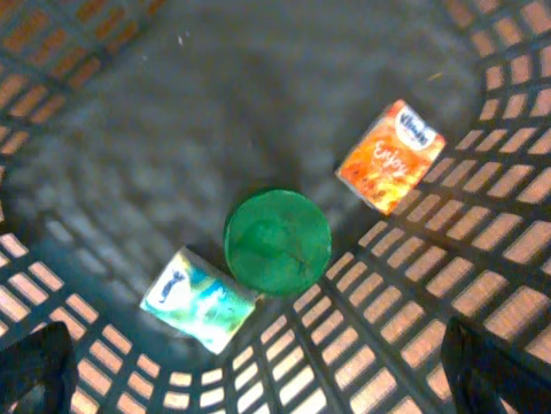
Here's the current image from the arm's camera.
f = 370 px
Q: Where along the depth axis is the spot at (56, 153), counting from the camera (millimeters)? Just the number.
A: 278
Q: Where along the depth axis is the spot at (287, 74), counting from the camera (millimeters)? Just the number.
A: 299
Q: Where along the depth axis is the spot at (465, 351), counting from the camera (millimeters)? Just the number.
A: 86
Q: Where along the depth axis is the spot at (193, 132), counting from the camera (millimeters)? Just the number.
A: 293
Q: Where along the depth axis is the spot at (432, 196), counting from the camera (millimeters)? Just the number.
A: 278
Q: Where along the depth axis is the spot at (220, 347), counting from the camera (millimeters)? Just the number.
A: 287
